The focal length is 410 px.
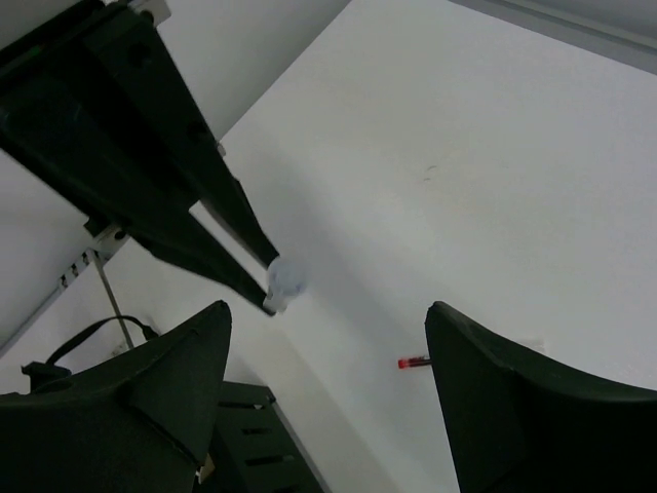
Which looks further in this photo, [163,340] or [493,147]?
[493,147]

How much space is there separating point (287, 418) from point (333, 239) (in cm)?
22.1

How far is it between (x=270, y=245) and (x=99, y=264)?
679mm

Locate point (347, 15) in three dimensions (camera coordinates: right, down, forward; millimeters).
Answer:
(19, -393, 668)

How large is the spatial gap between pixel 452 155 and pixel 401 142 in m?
0.073

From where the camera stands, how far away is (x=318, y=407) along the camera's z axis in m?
0.451

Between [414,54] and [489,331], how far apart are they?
0.559m

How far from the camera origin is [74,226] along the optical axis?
0.721 m

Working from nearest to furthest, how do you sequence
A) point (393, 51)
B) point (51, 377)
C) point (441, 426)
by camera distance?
point (441, 426), point (51, 377), point (393, 51)

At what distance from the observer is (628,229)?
0.380 meters

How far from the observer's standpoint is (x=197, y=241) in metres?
0.166

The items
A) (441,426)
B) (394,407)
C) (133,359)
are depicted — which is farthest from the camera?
(394,407)

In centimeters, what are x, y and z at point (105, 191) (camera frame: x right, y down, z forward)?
(-8.4, -2.2, 14.6)

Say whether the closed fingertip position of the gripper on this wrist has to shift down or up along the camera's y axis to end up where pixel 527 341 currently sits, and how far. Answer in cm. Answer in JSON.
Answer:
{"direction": "down", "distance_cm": 6.5}

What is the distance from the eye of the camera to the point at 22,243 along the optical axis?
688 mm

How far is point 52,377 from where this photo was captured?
455 mm

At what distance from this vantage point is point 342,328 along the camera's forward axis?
472mm

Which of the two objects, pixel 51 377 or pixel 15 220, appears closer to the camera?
pixel 51 377

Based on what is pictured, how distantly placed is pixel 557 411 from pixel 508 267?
1.247 ft

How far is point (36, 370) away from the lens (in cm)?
44.4

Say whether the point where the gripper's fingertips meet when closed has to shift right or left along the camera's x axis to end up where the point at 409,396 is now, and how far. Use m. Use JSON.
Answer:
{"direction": "right", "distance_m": 0.078}

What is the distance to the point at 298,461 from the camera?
0.405 meters

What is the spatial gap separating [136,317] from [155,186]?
548 millimetres

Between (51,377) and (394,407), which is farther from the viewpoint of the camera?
(51,377)

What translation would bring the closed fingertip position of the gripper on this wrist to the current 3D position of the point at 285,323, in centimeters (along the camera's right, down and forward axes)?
(-6.0, 6.8, 36.0)

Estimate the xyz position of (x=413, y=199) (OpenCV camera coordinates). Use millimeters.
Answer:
(94, -63, 492)

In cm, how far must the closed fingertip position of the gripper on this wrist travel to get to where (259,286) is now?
4.6
